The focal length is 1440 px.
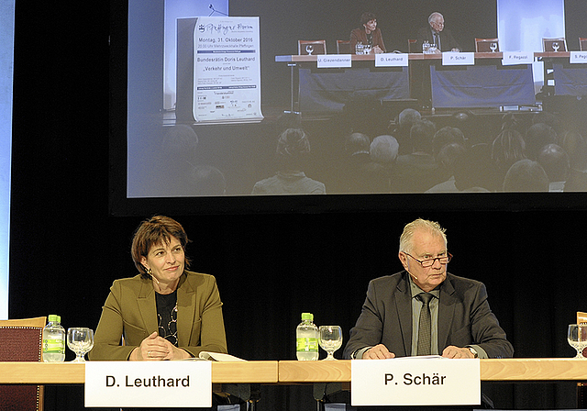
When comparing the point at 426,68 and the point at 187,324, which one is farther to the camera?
the point at 426,68

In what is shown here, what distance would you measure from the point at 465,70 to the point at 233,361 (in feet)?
15.8

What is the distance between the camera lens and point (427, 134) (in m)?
8.24

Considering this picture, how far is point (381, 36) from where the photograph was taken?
330 inches

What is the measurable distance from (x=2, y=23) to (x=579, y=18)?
12.5 feet

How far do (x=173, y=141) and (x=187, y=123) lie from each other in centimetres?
14

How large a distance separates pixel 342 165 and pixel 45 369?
188 inches

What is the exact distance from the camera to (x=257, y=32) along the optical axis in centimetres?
851

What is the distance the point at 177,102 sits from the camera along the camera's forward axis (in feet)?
27.9

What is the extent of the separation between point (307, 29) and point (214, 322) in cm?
337

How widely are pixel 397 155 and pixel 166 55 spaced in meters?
1.51

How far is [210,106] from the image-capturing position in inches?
333

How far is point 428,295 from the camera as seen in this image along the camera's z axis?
527 cm

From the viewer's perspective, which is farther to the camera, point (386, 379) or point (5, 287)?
point (5, 287)

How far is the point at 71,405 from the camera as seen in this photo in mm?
8633

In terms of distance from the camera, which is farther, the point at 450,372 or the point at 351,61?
the point at 351,61

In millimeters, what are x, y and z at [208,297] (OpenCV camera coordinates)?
(-327, 355, 5543)

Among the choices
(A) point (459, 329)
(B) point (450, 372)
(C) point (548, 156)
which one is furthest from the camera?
(C) point (548, 156)

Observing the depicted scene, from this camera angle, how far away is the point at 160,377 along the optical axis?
3.52 m

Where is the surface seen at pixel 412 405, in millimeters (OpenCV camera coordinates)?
(297, 501, 3598)

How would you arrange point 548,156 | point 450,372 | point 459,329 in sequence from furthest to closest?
point 548,156
point 459,329
point 450,372

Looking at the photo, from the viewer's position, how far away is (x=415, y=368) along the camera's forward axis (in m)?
3.53

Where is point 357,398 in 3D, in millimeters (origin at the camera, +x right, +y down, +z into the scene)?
(157, 474, 3531)
